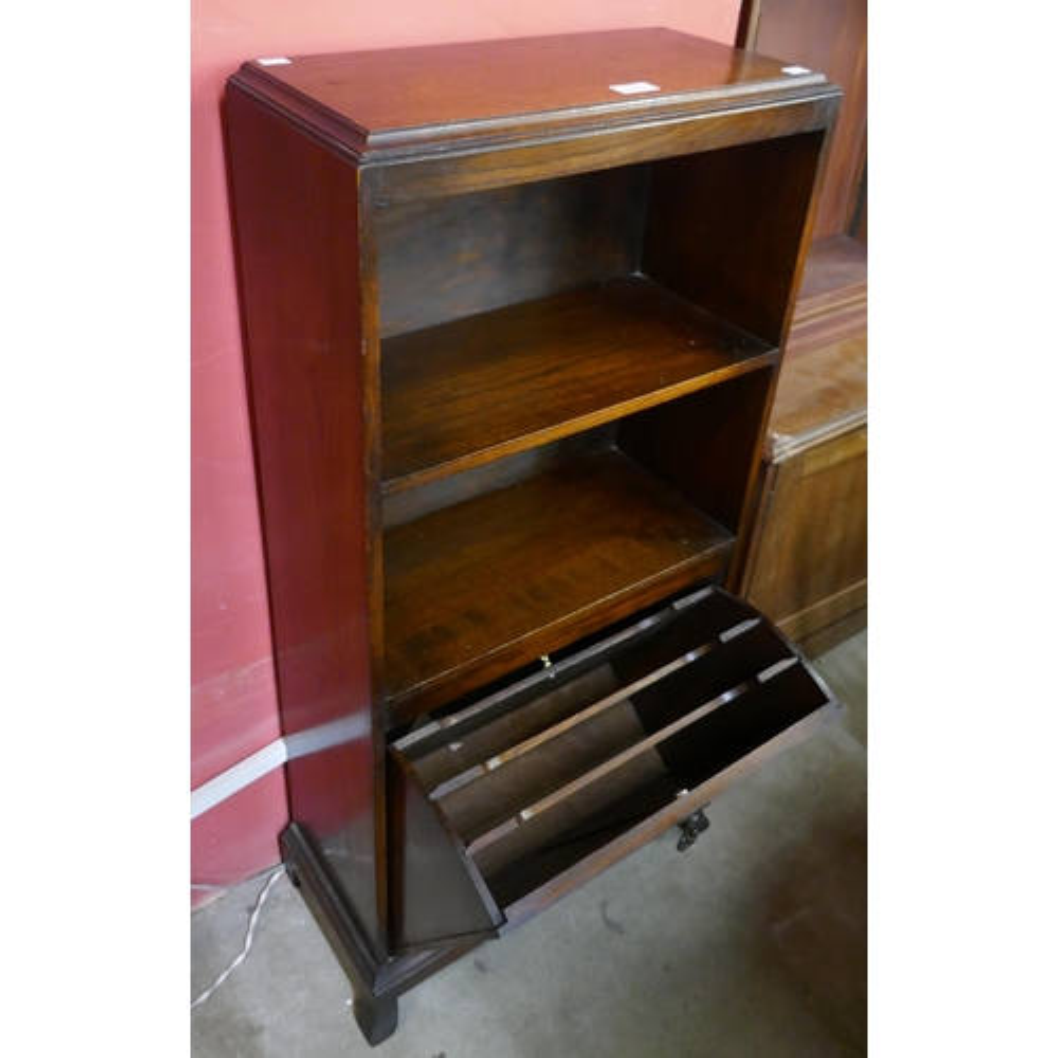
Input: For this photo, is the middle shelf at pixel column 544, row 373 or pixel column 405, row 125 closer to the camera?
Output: Looking at the middle shelf at pixel column 544, row 373 and pixel column 405, row 125, the camera sits closer to pixel column 405, row 125.
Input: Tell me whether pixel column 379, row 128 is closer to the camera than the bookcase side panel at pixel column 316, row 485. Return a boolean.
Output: true
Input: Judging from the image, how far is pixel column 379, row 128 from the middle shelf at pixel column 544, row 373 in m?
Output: A straight line from pixel column 379, row 128 to the middle shelf at pixel column 544, row 373 would be 0.39m long.
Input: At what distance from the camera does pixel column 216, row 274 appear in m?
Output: Pixel column 216, row 274 sits 1.52m from the camera.
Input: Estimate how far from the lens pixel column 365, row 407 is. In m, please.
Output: Seen from the camera, pixel column 365, row 407 lies at a depth of 1.37m.
